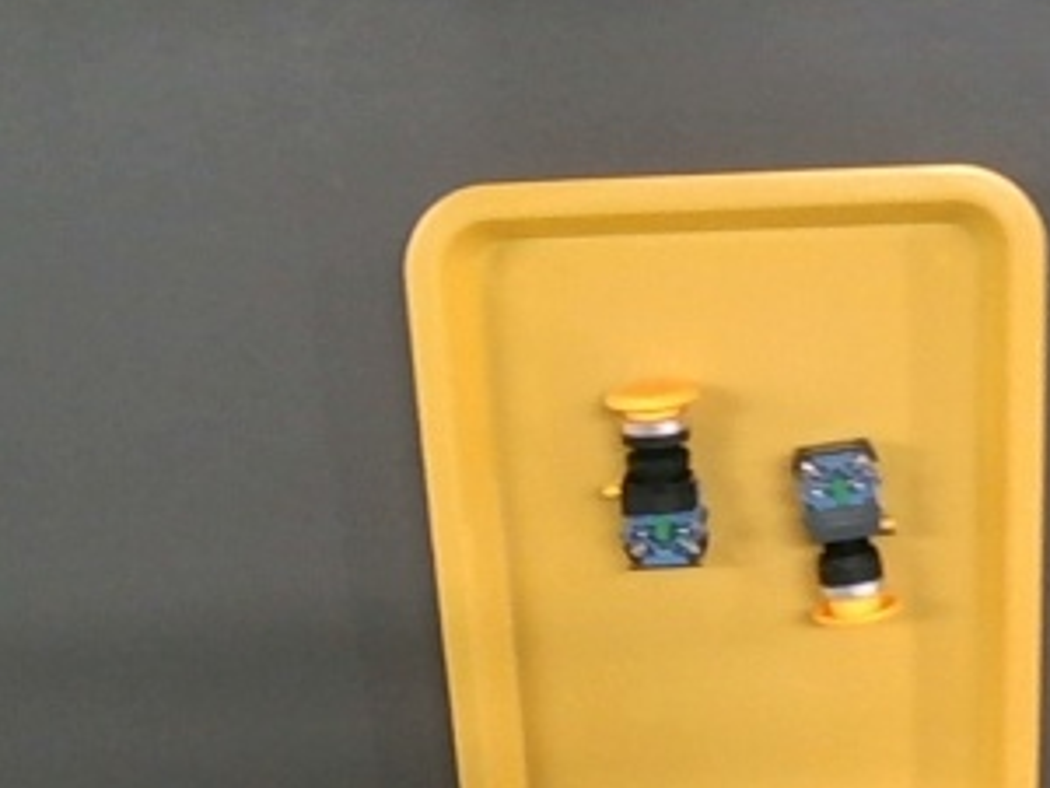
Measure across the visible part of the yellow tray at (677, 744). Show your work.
True size ≈ 26.6 cm
Edge pixels: (437, 545), (1042, 533)
Size in pixels = sqrt((1042 - 437)^2 + (545 - 533)^2) = 605 px
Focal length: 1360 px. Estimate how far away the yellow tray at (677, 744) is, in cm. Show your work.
Distance from the camera = focal length * true size / size in pixels = 1360 * 26.6 / 605 = 59.8 cm
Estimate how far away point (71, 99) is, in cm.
58.6
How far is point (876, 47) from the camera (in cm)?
56.4
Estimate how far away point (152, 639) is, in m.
0.652
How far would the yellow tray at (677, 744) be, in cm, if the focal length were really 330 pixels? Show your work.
Distance from the camera = focal length * true size / size in pixels = 330 * 26.6 / 605 = 14.5 cm
